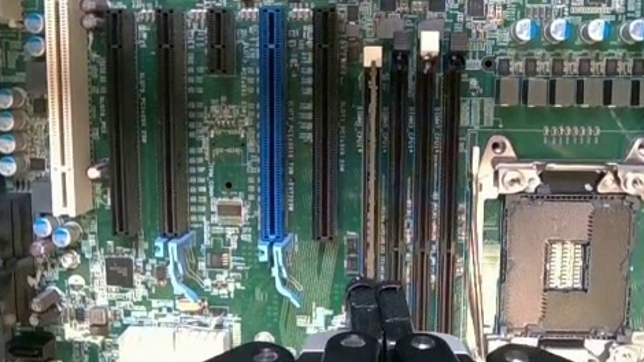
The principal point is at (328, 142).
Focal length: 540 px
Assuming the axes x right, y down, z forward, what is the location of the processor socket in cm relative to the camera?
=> [9.4, 4.7, 21.2]
